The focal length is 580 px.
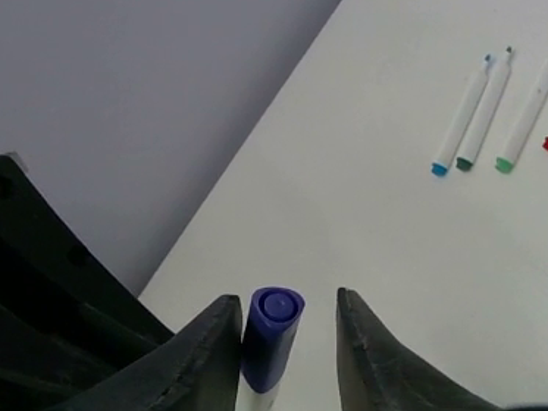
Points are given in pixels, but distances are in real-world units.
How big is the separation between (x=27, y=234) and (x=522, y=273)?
1.008 feet

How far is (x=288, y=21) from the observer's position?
0.75 metres

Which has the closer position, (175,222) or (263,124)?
(263,124)

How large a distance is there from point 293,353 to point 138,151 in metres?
0.37

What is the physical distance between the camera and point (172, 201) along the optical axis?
0.81 metres

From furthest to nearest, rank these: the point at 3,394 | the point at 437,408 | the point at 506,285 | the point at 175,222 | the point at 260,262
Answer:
1. the point at 175,222
2. the point at 260,262
3. the point at 506,285
4. the point at 3,394
5. the point at 437,408

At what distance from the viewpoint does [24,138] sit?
0.71 metres

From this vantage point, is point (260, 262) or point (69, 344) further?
point (260, 262)

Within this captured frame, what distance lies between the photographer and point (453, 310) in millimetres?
402

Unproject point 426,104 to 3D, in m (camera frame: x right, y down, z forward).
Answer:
(0.137, -0.090, 0.518)

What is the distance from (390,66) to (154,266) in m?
0.45

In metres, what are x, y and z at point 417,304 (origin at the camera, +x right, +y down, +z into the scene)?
(0.108, 0.074, 0.427)

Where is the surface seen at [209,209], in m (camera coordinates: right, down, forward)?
(-0.083, 0.005, 0.760)

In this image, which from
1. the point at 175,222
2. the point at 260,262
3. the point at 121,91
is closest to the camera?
the point at 260,262

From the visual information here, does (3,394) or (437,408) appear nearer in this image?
(437,408)

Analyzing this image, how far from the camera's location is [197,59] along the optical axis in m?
0.73

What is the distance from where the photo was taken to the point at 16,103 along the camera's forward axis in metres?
0.69

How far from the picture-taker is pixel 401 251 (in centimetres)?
46.4

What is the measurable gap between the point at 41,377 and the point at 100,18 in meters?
0.59

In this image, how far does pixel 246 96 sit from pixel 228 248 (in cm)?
21.9

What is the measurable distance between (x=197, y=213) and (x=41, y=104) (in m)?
0.23

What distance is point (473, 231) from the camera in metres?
0.42

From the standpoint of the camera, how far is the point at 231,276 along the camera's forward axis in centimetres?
64.9
